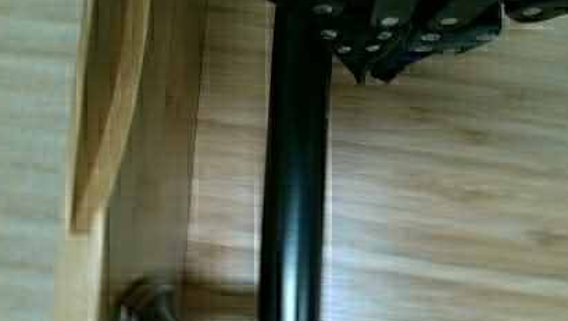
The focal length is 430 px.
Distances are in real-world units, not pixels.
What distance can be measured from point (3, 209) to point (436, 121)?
214mm

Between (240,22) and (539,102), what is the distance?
0.151m

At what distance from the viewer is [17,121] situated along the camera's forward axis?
21.2cm

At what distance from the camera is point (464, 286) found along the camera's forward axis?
0.658 feet

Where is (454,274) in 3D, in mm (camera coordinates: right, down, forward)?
(80, 53, 201)

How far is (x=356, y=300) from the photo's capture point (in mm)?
203

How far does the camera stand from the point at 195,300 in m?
0.201

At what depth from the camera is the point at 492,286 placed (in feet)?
0.656

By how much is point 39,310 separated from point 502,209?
22.2cm

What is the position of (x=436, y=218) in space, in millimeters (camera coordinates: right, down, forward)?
(73, 28, 204)

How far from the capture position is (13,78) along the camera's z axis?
0.703ft

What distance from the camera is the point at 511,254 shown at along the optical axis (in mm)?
201

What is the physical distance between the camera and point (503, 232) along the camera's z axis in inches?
7.96

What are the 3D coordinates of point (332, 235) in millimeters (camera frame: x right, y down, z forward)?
(23, 36, 206)

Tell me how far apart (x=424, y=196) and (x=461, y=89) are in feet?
0.182

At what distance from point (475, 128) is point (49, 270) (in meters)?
0.214

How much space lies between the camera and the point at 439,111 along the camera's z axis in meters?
0.208

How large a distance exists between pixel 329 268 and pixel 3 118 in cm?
17.6
